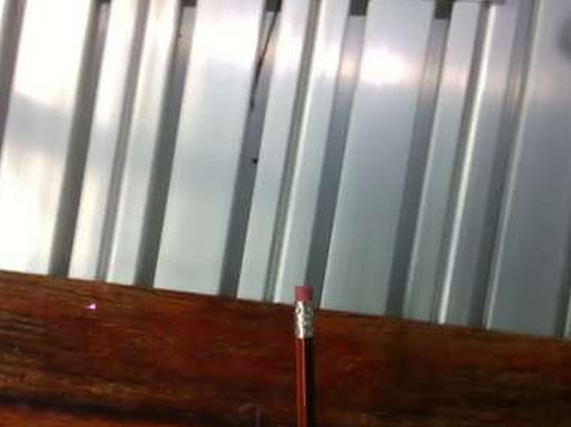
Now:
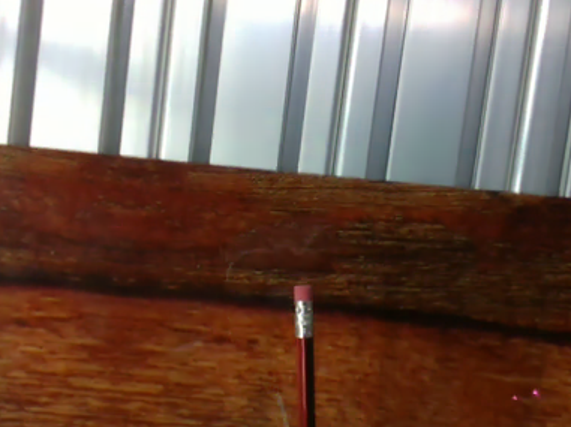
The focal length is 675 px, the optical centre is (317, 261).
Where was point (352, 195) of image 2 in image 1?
[455, 342]
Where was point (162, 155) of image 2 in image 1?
[275, 297]
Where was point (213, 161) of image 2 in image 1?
[323, 306]
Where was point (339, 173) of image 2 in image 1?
[442, 320]
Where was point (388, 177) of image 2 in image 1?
[489, 326]
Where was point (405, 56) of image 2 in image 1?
[507, 214]
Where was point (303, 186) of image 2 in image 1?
[409, 332]
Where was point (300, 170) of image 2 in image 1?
[405, 316]
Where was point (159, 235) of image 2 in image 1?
[270, 375]
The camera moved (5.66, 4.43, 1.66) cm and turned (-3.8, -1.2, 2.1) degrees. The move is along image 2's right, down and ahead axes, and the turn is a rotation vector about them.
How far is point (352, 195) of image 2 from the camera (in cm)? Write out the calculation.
In image 1: (455, 342)
Lens distortion: small
Corrected for the turn = (455, 342) rotated by (3.8, 1.2, -2.1) degrees = (471, 292)
Shift in x = 471 - 352 = 119 px
Pixels from centre = 471 - 317 = 154 px
Depth = (focal length * move right - pixels from centre * move ahead) / shift = (675 * 5.66 - 154 * 1.66) / 119 = (3820.5 - 255.64) / 119 = 3564.86 / 119 = 30.0 cm
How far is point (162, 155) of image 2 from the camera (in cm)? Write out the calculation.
In image 1: (275, 297)
Lens distortion: small
Corrected for the turn = (275, 297) rotated by (3.8, 1.2, -2.1) degrees = (290, 253)
Shift in x = 290 - 162 = 128 px
Pixels from centre = 290 - 317 = -27 px
Depth = (focal length * move right - pixels from centre * move ahead) / shift = (675 * 5.66 - (-27) * 1.66) / 128 = (3820.5 - (-44.82)) / 128 = 3865.32 / 128 = 30.2 cm
